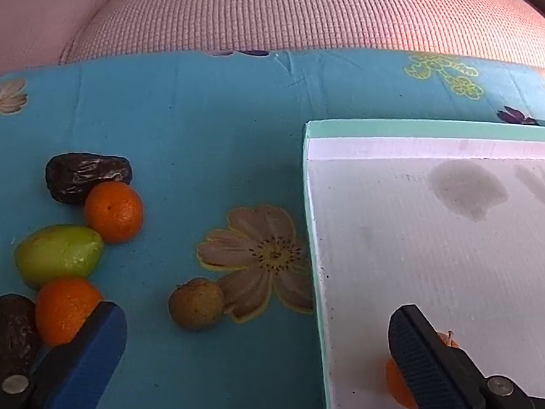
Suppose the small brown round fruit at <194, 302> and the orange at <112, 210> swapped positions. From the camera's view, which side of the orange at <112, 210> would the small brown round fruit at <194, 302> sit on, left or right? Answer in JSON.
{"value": "left"}
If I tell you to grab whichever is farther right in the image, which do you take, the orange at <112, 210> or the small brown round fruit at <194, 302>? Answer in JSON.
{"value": "the small brown round fruit"}
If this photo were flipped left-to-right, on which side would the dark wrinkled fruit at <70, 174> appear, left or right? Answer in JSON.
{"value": "right"}
